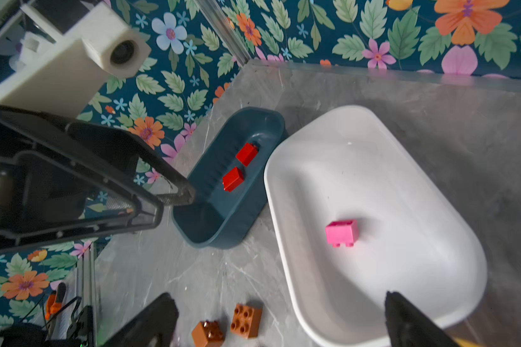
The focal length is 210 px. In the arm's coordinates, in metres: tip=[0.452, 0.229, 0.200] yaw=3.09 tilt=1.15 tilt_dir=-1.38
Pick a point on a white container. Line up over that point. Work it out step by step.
White container: at (341, 171)
Where the gripper would land: (359, 329)
Gap right in the image ~ 0.016 m (measured parallel to the ground, though from here the point appears left of the landing spot)
Gap up in the image ~ 0.187 m
Image right, in the arm's axes = (cos(yaw), sin(yaw)) = (cos(3.09), sin(3.09)) = (-0.999, 0.052)
Image up, in the arm's axes = (-sin(yaw), cos(yaw)) = (-0.052, -0.999)
Move = gap right * image right + gap up * image up = 0.016 * (-0.999, 0.052) + 0.187 * (-0.052, -0.999) = (-0.026, -0.186) m
Goal = tip + move = (0.452, 0.229) + (-0.026, -0.186) = (0.426, 0.043) m
Distance to move = sqrt((-0.026)**2 + (-0.186)**2) = 0.188 m
Lined up before moving (within 0.02 m)? 0.188 >= 0.02, so no
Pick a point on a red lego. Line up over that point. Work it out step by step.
Red lego: at (234, 178)
Where the gripper would land: (359, 329)
Gap right in the image ~ -0.182 m
Gap up in the image ~ 0.239 m
Image right, in the arm's axes = (cos(yaw), sin(yaw)) = (cos(3.09), sin(3.09)) = (-0.999, 0.052)
Image up, in the arm's axes = (-sin(yaw), cos(yaw)) = (-0.052, -0.999)
Move = gap right * image right + gap up * image up = -0.182 * (-0.999, 0.052) + 0.239 * (-0.052, -0.999) = (0.169, -0.248) m
Goal = tip + move = (0.452, 0.229) + (0.169, -0.248) = (0.621, -0.019) m
Distance to move = sqrt(0.169**2 + (-0.248)**2) = 0.300 m
Lined up before moving (within 0.02 m)? 0.300 >= 0.02, so no
